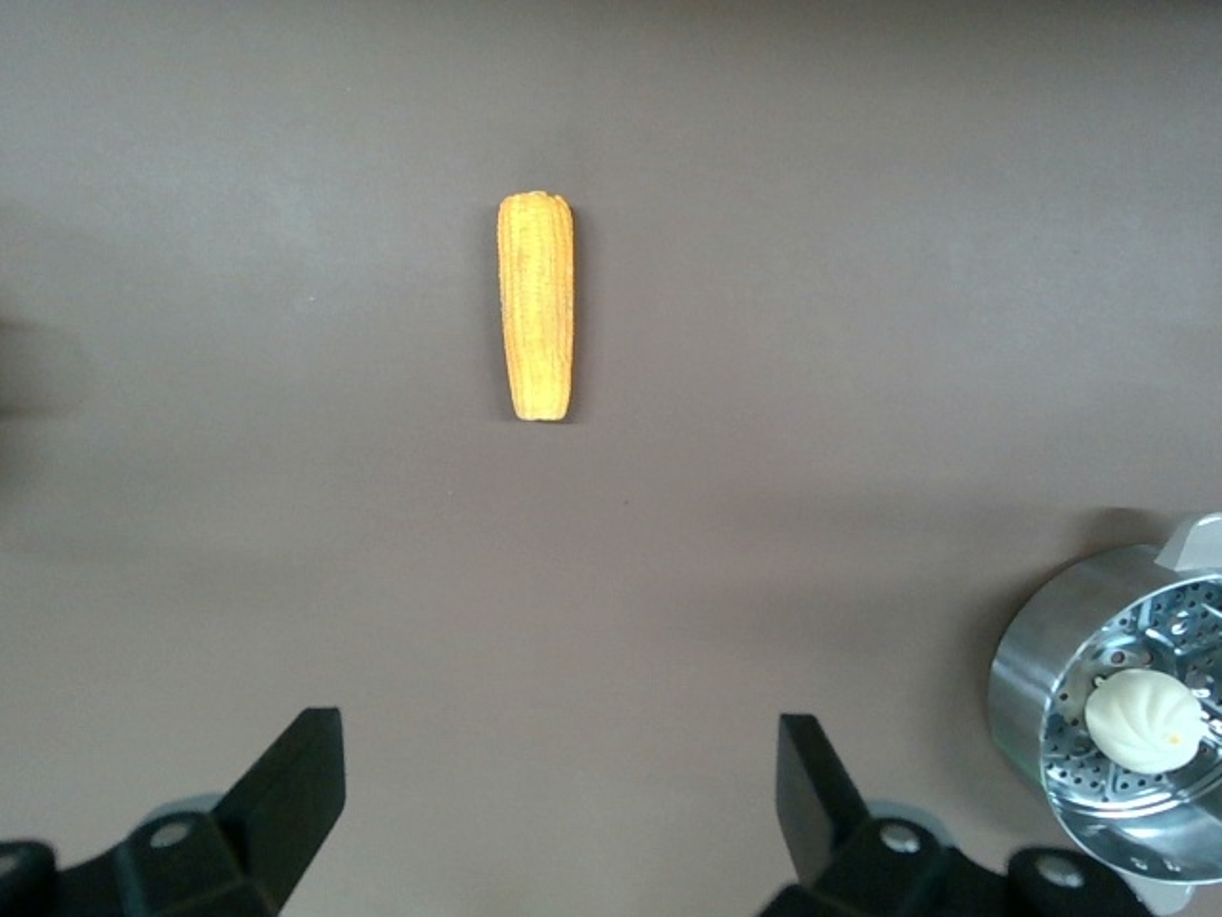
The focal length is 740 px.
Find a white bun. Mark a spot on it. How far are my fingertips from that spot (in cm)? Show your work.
Where the fingertips would meet: at (567, 730), depth ≈ 16.4 cm
White bun: at (1144, 719), depth ≈ 55.4 cm
Ahead = object depth − fingertip depth = 55.4 − 16.4 = 39.0 cm
Right of the fingertips ≈ 41.1 cm
Down from the fingertips ≈ 13.5 cm
Distance = √(ahead² + right² + down²) = √(39.0² + 41.1² + 13.5²) = 58.2 cm
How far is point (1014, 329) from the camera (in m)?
0.547
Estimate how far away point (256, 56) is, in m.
0.509
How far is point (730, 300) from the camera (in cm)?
54.2
